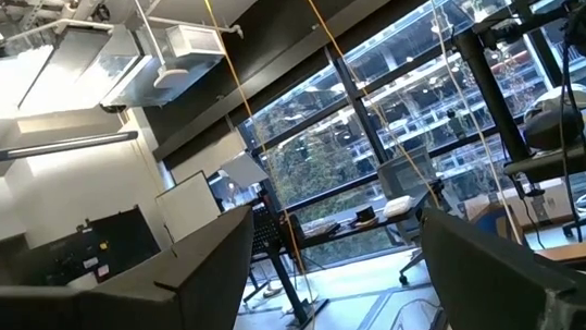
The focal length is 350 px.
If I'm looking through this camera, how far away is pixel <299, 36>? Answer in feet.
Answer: 11 ft
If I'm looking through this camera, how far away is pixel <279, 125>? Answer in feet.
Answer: 12 ft
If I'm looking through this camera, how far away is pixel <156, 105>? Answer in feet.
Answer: 13 ft
